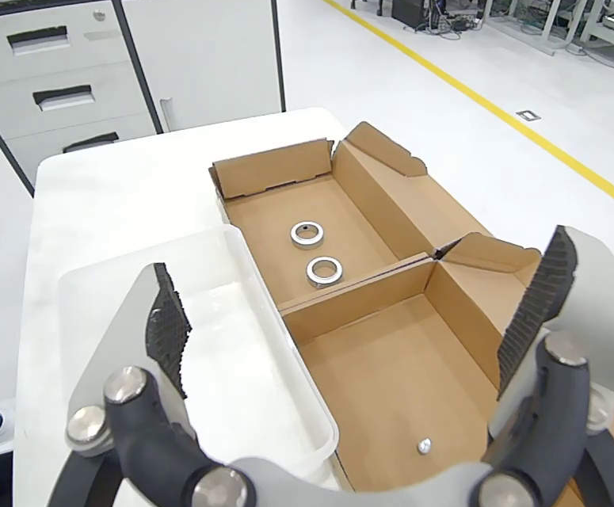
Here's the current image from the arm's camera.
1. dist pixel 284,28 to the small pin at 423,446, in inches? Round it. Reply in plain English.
The actual distance between pixel 284,28 and the small pin at 423,446 is close to 144 inches.
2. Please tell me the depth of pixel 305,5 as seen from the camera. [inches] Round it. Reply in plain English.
Relative to the camera, pixel 305,5 sits at a depth of 149 inches.
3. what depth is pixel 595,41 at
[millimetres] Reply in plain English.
In this image, the depth of pixel 595,41 is roughly 3061 millimetres.
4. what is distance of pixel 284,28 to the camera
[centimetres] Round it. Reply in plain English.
Looking through the camera, pixel 284,28 is about 332 centimetres away.
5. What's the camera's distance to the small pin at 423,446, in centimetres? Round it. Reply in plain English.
Measured from the camera, the small pin at 423,446 is 38 centimetres away.
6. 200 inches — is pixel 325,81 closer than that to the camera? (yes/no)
yes
